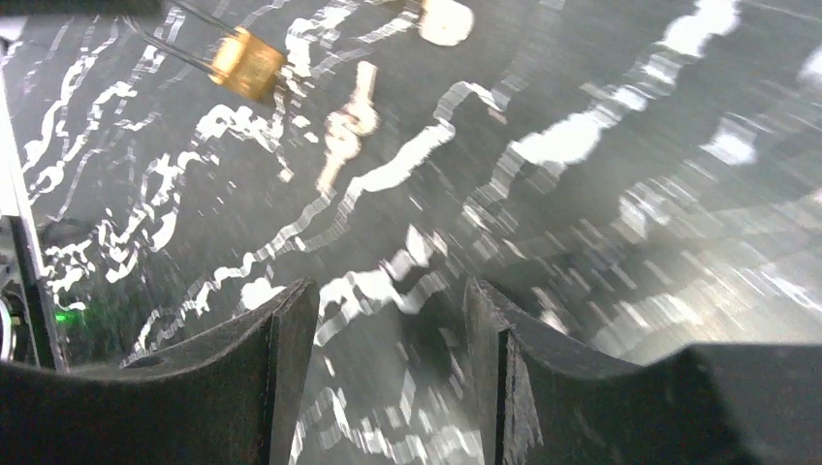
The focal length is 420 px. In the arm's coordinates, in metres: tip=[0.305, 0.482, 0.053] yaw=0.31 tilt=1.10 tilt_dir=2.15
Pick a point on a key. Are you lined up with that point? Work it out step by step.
Key: pixel (361, 110)
Spot straight below the gripper: (425, 288)
Offset right in the image: about -0.030 m
Offset up in the image: about 0.084 m
Image right, in the arm's axes = (cos(yaw), sin(yaw)) = (cos(0.31), sin(0.31)) = (0.952, 0.305)
Image up, in the arm's axes = (-sin(yaw), cos(yaw)) = (-0.305, 0.952)
Move = offset right * image right + offset up * image up = -0.030 * (0.952, 0.305) + 0.084 * (-0.305, 0.952) = (-0.054, 0.071) m
Target = tip + move = (0.305, 0.482) + (-0.054, 0.071) = (0.251, 0.553) m
Distance to move = sqrt((-0.054)^2 + 0.071^2) = 0.089 m
Lined up (within 0.02 m)? 0.089 >= 0.02, so no
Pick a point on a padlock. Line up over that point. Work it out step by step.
Padlock: pixel (246, 63)
Spot straight below the gripper: (425, 288)
Offset right in the image: about -0.084 m
Offset up in the image: about 0.113 m
Image right, in the arm's axes = (cos(yaw), sin(yaw)) = (cos(0.31), sin(0.31)) = (0.952, 0.305)
Image up, in the arm's axes = (-sin(yaw), cos(yaw)) = (-0.305, 0.952)
Move = offset right * image right + offset up * image up = -0.084 * (0.952, 0.305) + 0.113 * (-0.305, 0.952) = (-0.114, 0.082) m
Target = tip + move = (0.305, 0.482) + (-0.114, 0.082) = (0.191, 0.564) m
Distance to move = sqrt((-0.114)^2 + 0.082^2) = 0.140 m
Already lined up (within 0.02 m)? 0.140 >= 0.02, so no
